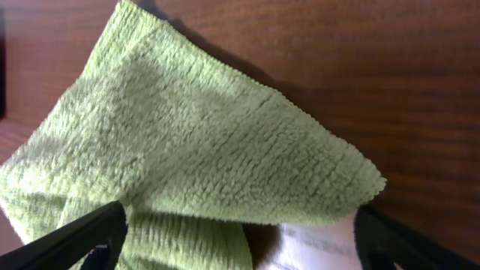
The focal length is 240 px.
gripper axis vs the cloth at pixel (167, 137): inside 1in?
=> nope
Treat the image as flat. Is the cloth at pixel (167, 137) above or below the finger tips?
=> The cloth at pixel (167, 137) appears above the finger tips in the image.
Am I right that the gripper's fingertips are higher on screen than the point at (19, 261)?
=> Yep.
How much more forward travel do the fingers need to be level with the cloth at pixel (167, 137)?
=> The forward offset of the cloth at pixel (167, 137) from the gripper's fingertips along the approach axis is 3.9cm.
